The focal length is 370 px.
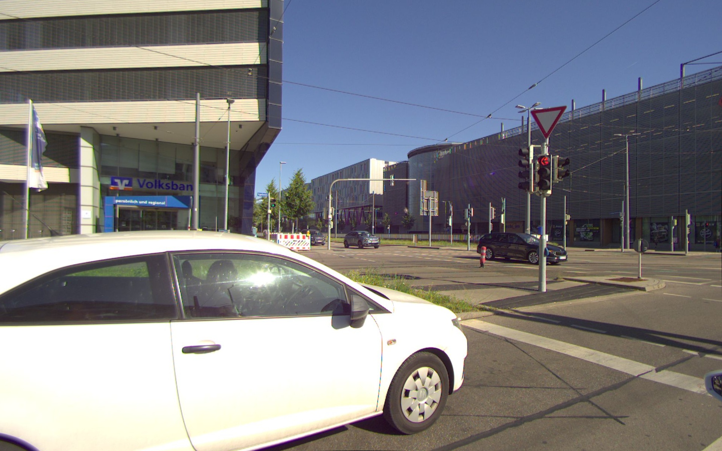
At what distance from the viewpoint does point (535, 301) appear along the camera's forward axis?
7.50m

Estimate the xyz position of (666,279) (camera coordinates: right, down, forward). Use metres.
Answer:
(9.00, 1.47, 11.01)

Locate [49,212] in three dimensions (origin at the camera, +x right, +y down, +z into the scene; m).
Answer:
(-24.47, -1.15, 28.84)

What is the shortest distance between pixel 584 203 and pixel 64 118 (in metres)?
70.8

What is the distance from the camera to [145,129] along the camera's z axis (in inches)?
1105

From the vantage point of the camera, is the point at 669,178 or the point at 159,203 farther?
the point at 669,178

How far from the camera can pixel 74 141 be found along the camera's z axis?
28516 mm

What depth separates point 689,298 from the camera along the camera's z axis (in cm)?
814

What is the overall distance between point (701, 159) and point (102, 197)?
6932cm

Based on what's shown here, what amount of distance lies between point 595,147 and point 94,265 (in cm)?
7409

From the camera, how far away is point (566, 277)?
36.1ft

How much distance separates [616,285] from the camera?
9.54 metres

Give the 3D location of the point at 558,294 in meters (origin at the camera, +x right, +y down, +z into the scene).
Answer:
(4.36, 1.41, 8.28)

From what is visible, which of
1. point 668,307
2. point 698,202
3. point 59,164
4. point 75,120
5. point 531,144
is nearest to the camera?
point 668,307

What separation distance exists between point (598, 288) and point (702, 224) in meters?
58.0

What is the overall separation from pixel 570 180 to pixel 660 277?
205ft

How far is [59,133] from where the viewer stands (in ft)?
92.1

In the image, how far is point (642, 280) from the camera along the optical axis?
392 inches

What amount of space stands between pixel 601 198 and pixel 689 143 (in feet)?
44.5

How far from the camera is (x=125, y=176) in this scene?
29486mm

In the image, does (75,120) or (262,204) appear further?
(262,204)

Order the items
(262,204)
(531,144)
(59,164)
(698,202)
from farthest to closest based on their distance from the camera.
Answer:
1. (698,202)
2. (262,204)
3. (59,164)
4. (531,144)

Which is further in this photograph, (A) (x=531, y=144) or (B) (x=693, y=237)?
(B) (x=693, y=237)
